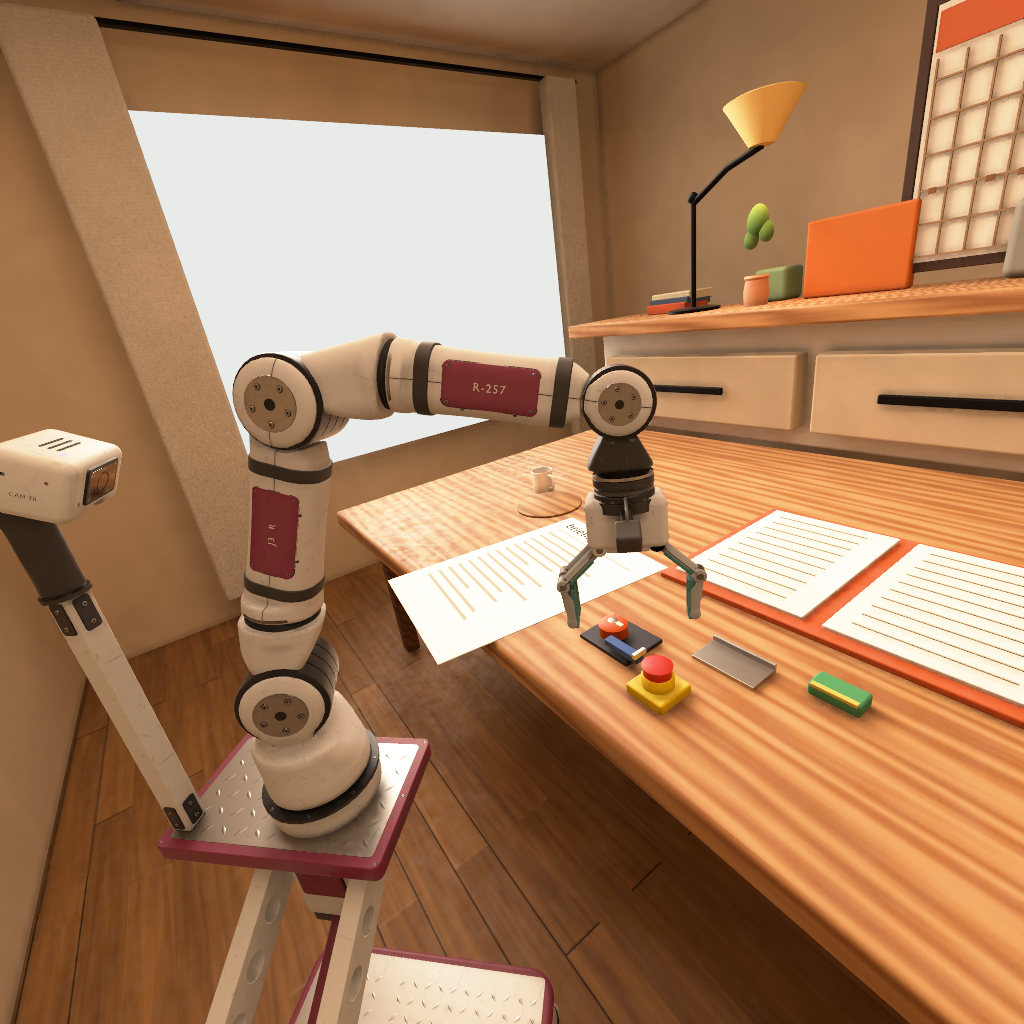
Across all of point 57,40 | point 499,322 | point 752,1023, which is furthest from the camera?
point 499,322

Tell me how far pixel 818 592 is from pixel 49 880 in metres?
2.50

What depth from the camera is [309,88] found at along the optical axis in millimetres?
2675

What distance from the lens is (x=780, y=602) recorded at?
116.6 centimetres

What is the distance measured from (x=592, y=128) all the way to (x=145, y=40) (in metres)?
2.76

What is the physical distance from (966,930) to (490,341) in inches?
134.44

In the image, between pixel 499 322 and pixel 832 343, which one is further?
pixel 499 322

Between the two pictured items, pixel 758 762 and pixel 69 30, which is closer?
pixel 758 762

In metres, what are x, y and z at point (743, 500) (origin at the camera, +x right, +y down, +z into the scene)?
(0.827, -0.041, 1.789)

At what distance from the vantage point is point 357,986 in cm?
65.7

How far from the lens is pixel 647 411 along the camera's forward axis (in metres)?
0.47

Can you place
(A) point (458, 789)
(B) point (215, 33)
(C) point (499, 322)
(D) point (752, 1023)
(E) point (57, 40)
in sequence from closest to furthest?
(D) point (752, 1023) → (A) point (458, 789) → (E) point (57, 40) → (B) point (215, 33) → (C) point (499, 322)

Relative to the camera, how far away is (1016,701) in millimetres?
832

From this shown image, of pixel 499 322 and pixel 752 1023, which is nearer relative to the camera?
pixel 752 1023

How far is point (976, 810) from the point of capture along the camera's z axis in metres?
0.71

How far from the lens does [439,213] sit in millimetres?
3079

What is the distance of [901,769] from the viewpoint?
77.9cm

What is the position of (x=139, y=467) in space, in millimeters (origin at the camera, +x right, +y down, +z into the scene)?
(-1967, -235, 2645)

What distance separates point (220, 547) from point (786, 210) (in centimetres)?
373.6

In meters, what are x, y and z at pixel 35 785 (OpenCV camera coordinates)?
(-1.738, 0.998, 1.828)

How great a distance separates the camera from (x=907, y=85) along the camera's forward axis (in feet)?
7.63

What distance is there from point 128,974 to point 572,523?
5.911 feet

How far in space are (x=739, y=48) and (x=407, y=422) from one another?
286.5cm
